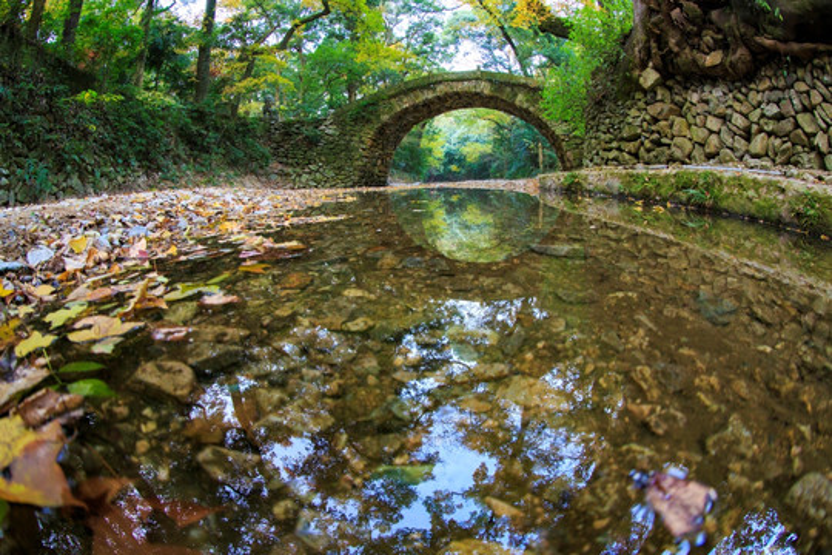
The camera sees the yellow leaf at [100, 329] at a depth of 85.3 cm.
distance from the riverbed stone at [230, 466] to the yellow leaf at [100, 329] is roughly 35.5 cm
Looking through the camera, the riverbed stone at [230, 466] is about 73.4 cm away.
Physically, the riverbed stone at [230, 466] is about 10.4 cm in length.
